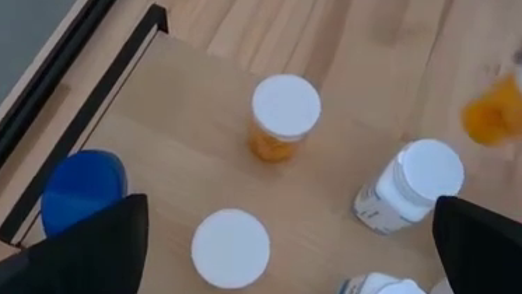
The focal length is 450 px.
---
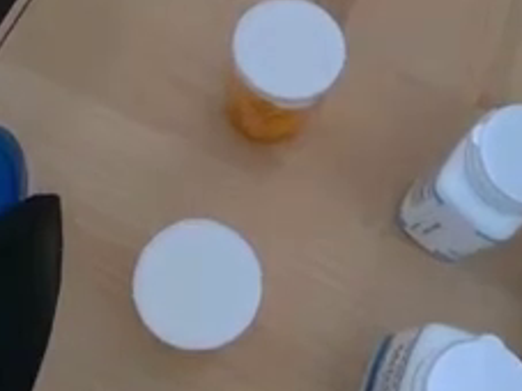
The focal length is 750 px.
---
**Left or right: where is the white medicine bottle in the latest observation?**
right

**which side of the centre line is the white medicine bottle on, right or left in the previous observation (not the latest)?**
right

